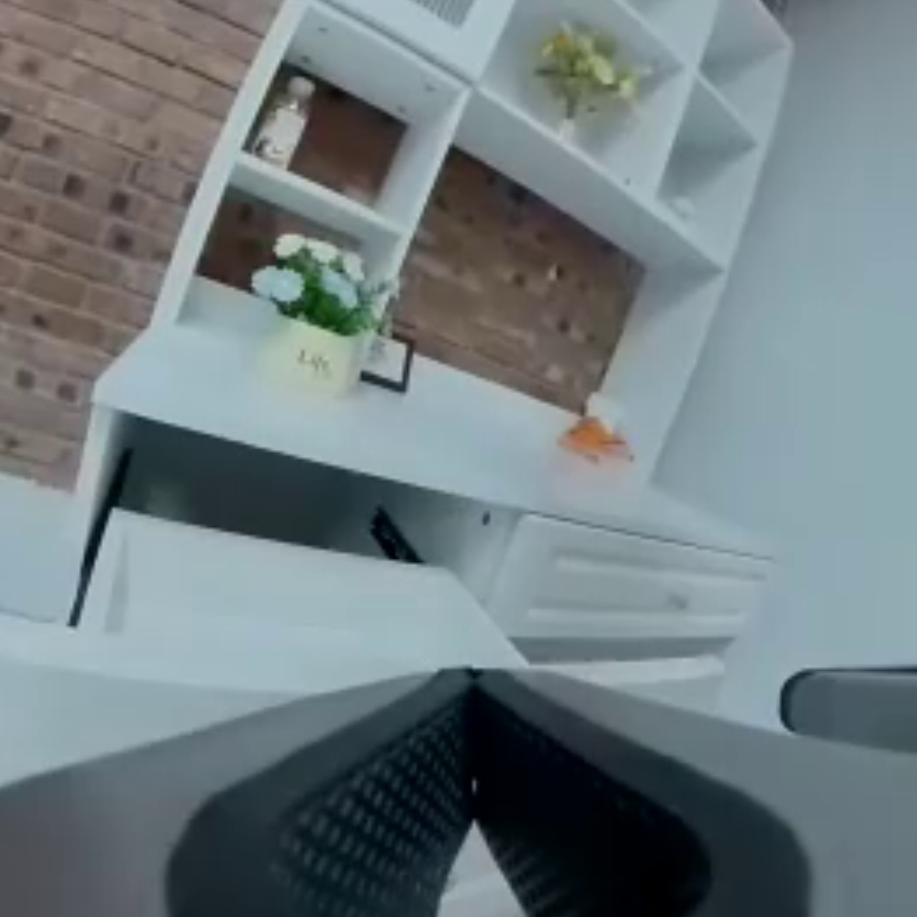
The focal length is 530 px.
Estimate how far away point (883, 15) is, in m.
1.156
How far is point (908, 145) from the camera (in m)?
1.077
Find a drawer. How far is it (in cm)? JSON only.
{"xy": [586, 586], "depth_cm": 59.4}
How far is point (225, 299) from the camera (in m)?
0.861
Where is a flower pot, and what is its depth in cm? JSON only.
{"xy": [313, 362], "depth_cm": 61.9}
